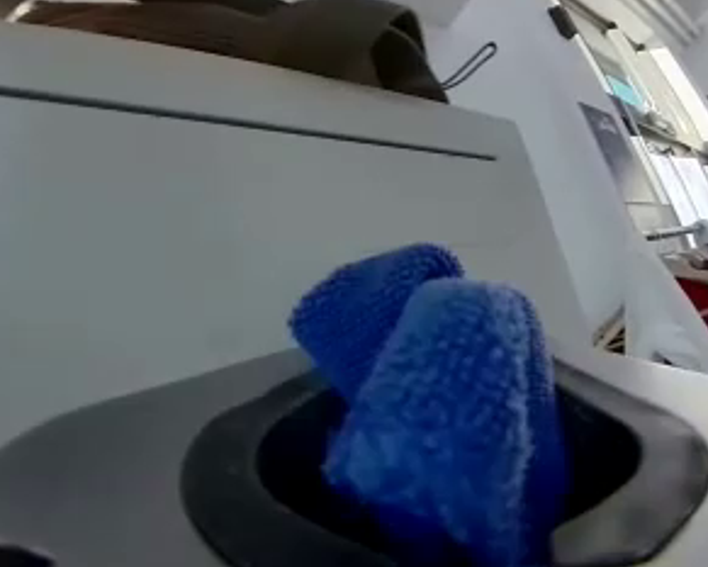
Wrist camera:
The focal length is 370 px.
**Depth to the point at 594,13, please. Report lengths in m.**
~2.83 m

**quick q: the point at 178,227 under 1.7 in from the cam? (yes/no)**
no

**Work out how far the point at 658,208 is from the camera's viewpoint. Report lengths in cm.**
~119 cm

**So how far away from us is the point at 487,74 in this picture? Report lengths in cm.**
~94 cm

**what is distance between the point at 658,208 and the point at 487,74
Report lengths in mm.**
~974 mm

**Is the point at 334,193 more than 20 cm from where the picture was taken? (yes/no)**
no

